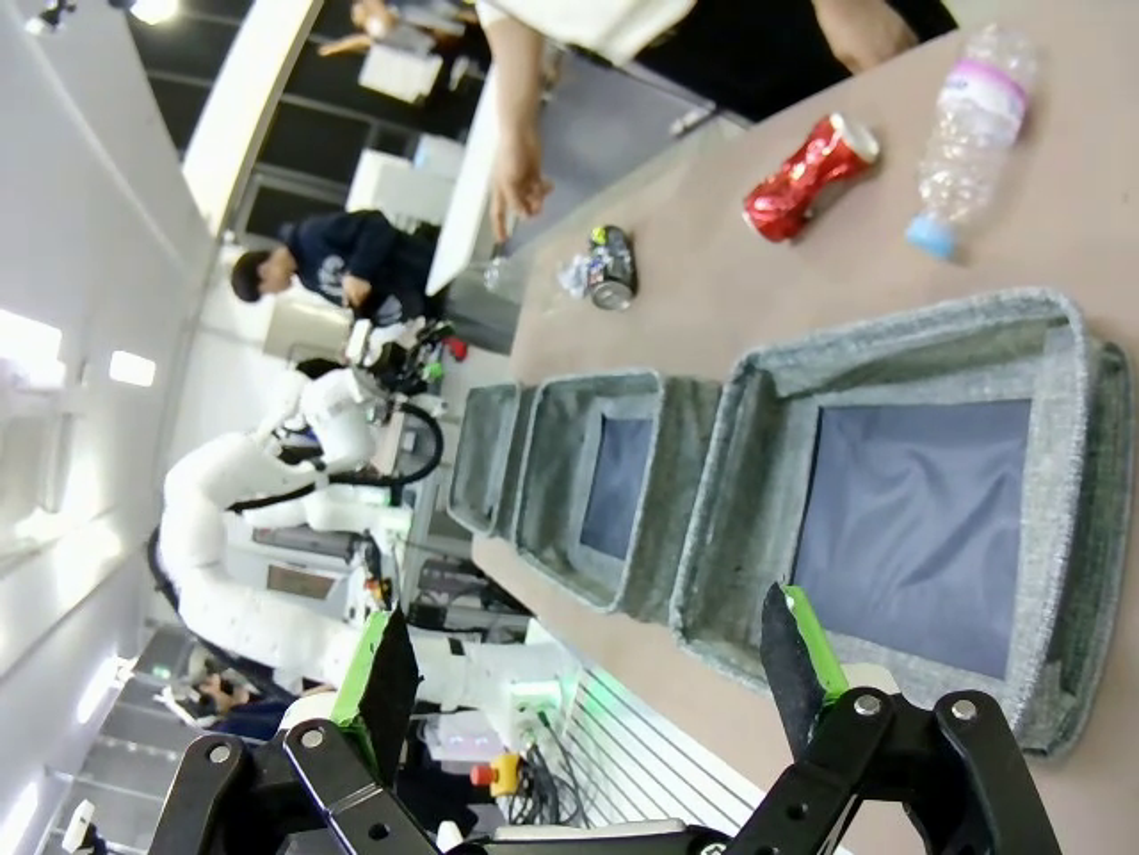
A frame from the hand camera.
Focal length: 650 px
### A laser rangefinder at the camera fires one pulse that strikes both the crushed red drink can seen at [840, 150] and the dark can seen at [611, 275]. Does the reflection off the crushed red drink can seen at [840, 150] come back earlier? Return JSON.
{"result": "yes"}

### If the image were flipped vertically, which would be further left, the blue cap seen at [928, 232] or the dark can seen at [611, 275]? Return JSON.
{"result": "the dark can"}

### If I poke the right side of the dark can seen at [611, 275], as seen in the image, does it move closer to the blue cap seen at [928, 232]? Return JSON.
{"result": "no"}

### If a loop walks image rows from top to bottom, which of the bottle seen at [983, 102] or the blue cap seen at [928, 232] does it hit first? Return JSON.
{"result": "the bottle"}

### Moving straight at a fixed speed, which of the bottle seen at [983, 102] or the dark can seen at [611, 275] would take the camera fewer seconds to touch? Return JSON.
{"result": "the bottle"}

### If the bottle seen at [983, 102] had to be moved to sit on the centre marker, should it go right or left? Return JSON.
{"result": "left"}

